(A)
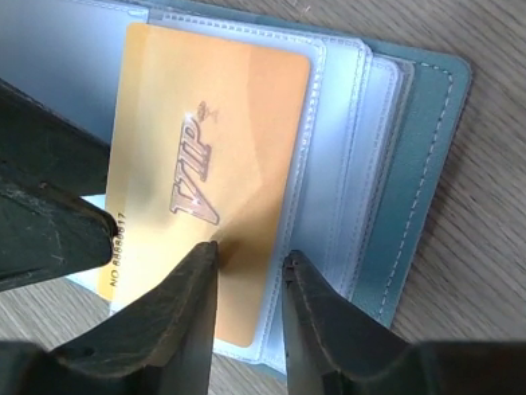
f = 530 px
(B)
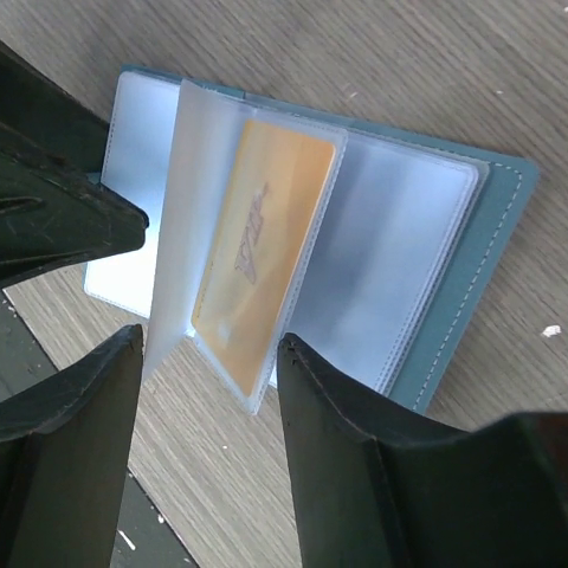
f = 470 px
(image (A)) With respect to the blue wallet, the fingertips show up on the left side of the frame.
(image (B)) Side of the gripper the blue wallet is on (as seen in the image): right
